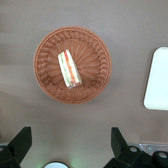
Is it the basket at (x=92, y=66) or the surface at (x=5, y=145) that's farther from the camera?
The basket at (x=92, y=66).
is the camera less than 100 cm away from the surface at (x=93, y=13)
Yes.
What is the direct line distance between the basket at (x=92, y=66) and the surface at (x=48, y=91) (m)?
0.202 m.
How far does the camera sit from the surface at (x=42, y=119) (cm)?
62.3 cm.
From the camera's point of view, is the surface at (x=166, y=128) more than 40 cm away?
Yes.
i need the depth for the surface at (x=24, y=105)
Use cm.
60.6 cm.
